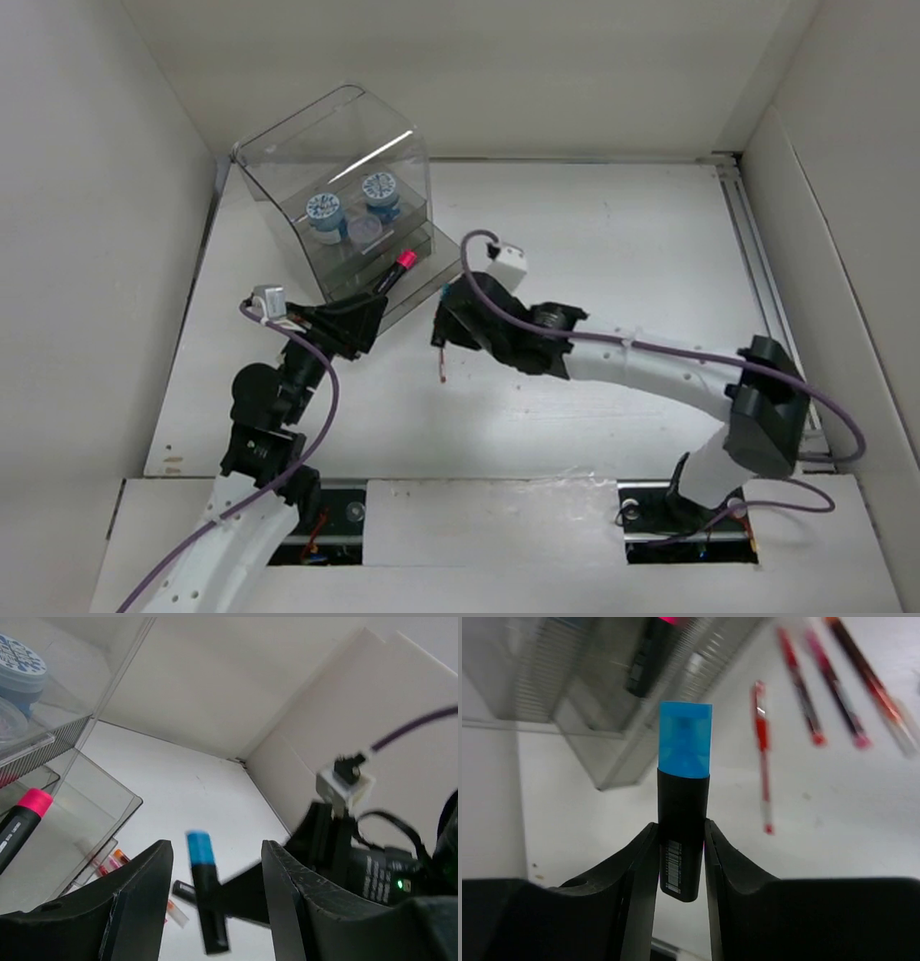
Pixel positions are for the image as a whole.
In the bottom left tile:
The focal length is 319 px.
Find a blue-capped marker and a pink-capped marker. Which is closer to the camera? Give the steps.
Blue-capped marker: at (206, 888), depth: about 24.9 cm
Pink-capped marker: at (11, 833), depth: about 27.6 cm
Depths: 24.9 < 27.6
Answer: blue-capped marker
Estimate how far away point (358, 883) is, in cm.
22.2
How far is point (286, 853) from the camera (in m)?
0.12
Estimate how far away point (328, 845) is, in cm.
23.2
